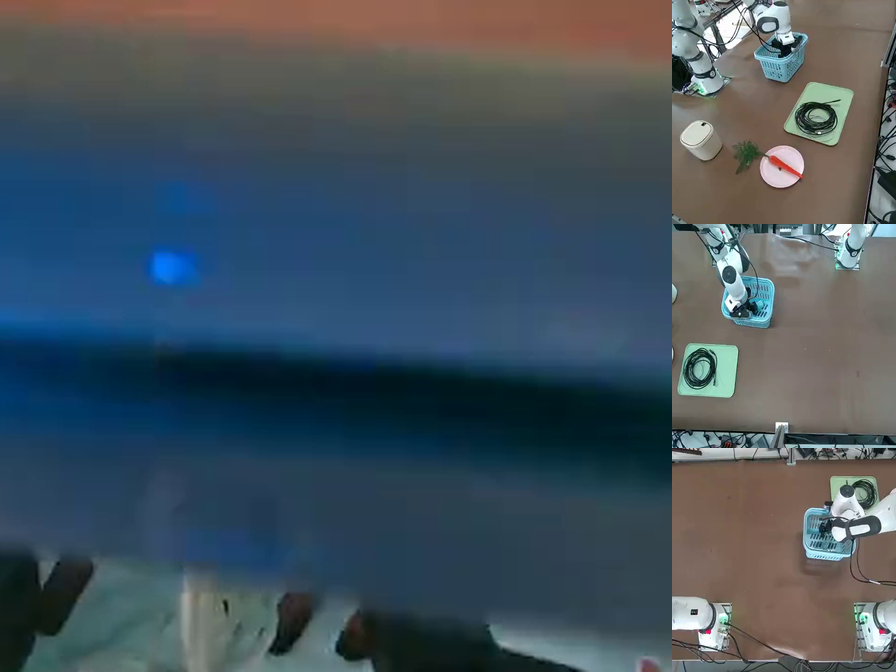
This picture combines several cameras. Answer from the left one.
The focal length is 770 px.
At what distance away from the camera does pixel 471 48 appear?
19.1 centimetres

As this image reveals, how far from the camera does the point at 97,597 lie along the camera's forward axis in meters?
0.21

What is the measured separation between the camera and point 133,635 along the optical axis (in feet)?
0.69

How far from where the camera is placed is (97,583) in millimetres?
208

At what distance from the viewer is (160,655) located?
211 mm

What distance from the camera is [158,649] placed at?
0.21 meters

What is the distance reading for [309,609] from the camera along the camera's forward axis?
0.706 feet
